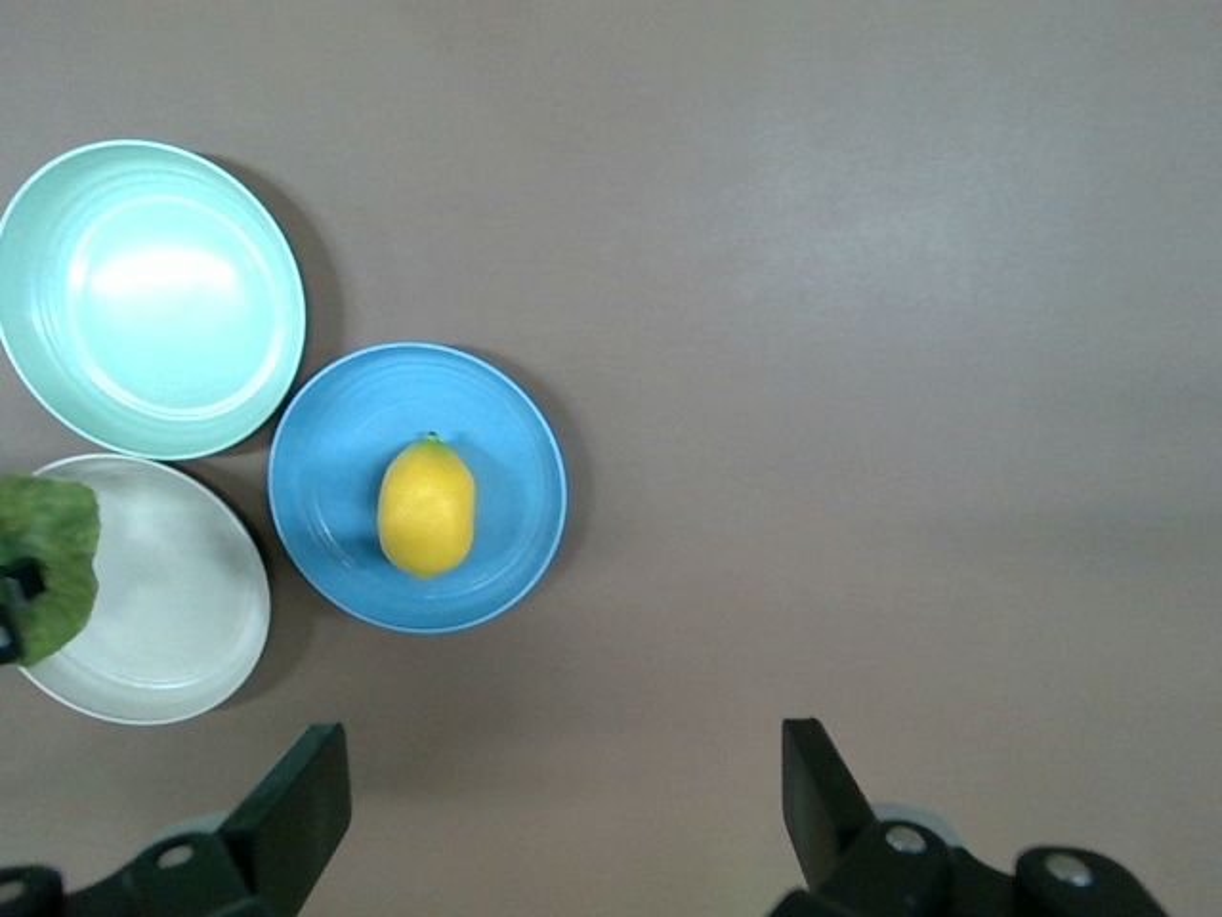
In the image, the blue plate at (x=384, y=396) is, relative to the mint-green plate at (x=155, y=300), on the right.
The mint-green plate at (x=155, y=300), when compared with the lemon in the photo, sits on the left.
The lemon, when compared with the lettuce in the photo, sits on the right.
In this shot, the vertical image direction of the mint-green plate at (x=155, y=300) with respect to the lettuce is up.
